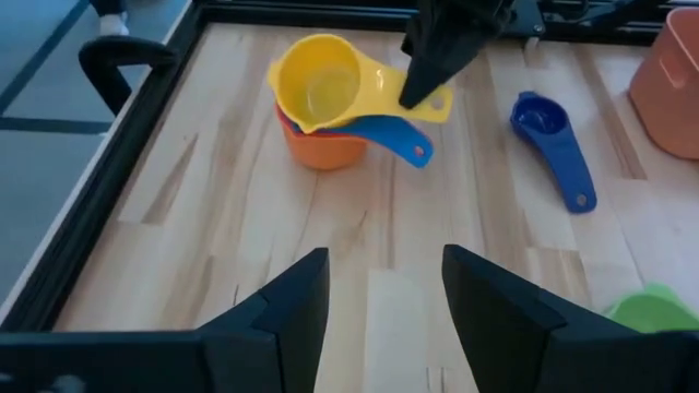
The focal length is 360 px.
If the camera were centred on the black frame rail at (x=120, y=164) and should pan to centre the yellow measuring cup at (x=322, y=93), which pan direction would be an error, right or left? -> Left.
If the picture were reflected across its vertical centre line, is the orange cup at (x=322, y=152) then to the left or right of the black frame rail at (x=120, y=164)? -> Left.
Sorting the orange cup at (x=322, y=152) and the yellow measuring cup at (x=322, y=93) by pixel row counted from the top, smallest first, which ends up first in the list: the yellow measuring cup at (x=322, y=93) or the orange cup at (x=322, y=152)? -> The yellow measuring cup.
